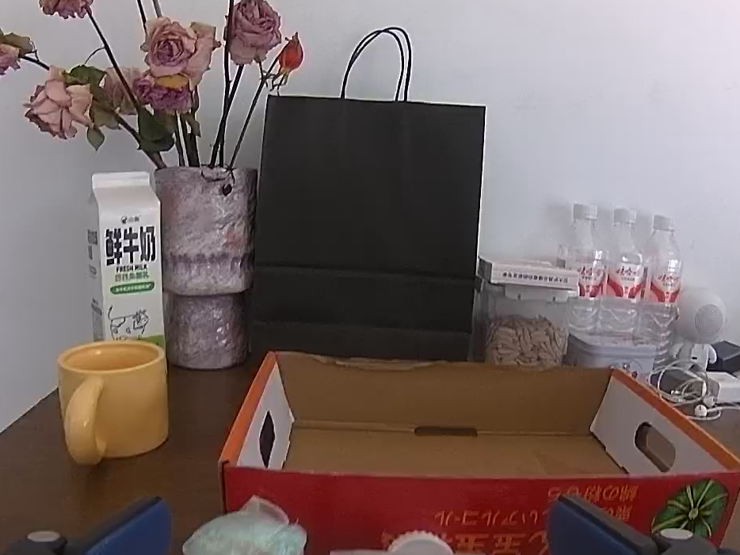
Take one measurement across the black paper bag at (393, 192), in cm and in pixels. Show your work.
True span ≈ 24.9 cm
Edge pixels: (259, 185), (479, 198)
Span in pixels = √((479 - 259)² + (198 - 185)²) = 220 px
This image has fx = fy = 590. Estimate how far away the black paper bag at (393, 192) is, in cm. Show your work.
Depth = focal length × true span / span in pixels = 590 × 24.9 / 220 = 66.8 cm
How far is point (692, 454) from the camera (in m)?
0.382
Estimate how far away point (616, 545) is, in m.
0.102
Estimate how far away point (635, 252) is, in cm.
74.0
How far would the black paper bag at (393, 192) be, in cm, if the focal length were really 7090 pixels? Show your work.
Depth = focal length × true span / span in pixels = 7090 × 24.9 / 220 = 802.5 cm
